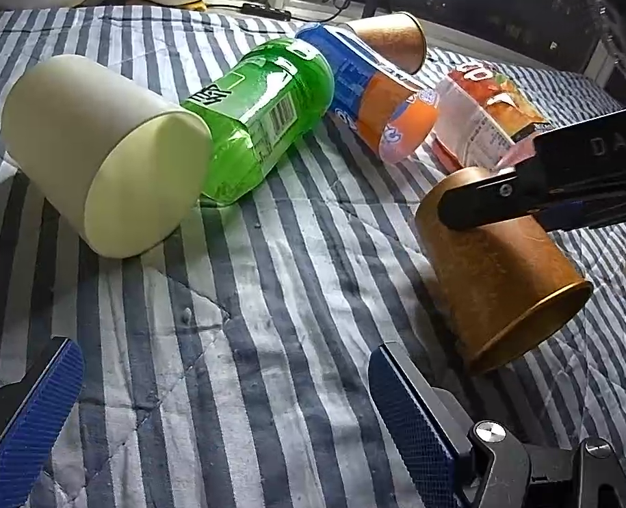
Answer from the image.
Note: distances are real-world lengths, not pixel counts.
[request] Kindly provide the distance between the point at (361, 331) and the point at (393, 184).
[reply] ~127 mm
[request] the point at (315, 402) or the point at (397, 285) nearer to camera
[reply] The point at (315, 402)
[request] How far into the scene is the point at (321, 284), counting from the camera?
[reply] ~207 mm
